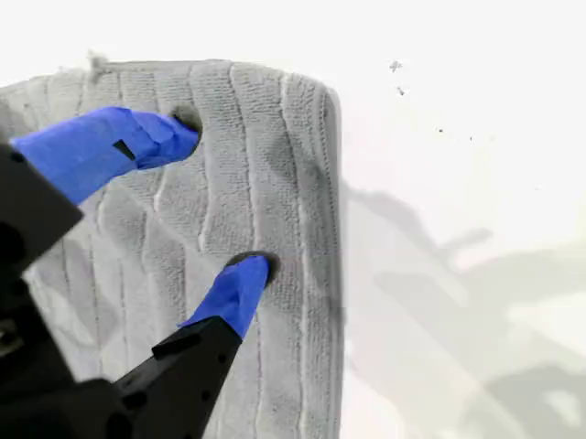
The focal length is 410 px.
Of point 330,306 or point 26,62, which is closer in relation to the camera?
point 330,306

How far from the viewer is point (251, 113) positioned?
0.530ft

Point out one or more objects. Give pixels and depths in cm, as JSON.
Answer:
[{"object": "towel", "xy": [274, 164], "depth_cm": 16.3}]

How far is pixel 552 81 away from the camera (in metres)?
0.129

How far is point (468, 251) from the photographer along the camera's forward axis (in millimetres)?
151

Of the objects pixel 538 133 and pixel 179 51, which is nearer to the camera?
pixel 538 133

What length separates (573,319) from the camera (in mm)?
139

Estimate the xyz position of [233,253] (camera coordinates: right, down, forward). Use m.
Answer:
(-0.027, 0.015, 0.178)

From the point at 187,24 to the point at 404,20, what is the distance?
101mm

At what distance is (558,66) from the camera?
0.419 feet

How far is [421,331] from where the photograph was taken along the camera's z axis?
16.6 centimetres

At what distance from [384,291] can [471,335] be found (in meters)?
0.036

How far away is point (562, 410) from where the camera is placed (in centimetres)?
14.6

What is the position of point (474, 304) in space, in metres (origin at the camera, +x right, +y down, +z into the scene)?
(0.066, 0.031, 0.154)

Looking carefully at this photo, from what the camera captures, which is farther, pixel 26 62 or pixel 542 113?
pixel 26 62

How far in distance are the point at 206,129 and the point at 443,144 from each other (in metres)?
0.094

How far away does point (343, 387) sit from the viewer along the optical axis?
18.2 centimetres

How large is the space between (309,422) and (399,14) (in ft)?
0.559
